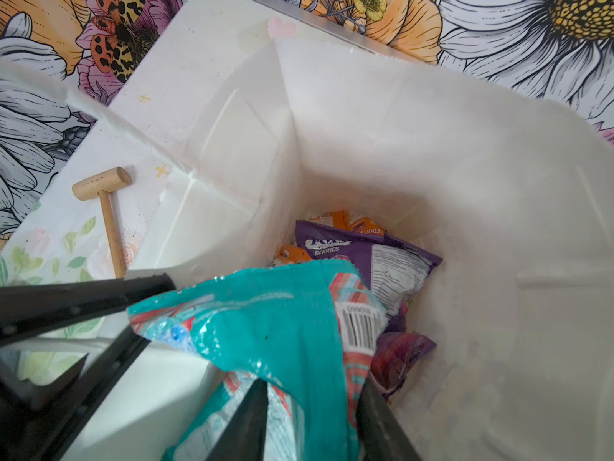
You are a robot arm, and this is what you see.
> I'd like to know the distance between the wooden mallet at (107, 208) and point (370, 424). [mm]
Measured point to point, the wooden mallet at (107, 208) and point (370, 424) are 462 millimetres apart.
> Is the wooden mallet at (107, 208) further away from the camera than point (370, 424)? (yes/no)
yes
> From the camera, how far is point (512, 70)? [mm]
Seen from the camera, point (512, 70) lies at a depth of 393 millimetres.
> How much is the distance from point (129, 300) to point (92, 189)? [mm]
A straight line from point (129, 300) to point (92, 189) would be 391 millimetres long.
